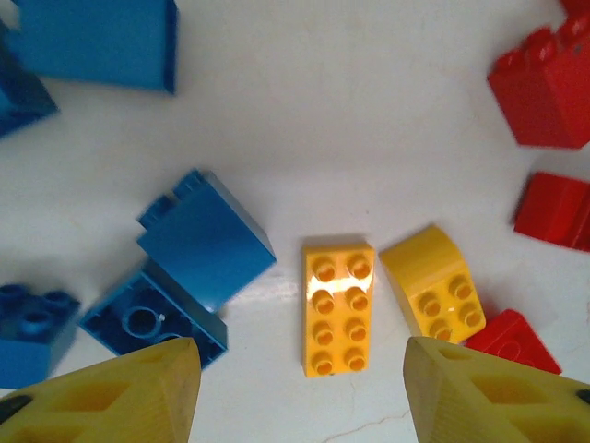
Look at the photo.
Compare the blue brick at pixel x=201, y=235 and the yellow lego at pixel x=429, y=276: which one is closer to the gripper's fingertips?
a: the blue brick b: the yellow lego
a
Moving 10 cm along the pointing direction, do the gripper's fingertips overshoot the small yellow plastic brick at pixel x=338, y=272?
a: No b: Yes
b
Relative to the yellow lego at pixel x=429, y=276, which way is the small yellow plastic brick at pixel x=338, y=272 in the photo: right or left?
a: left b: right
a
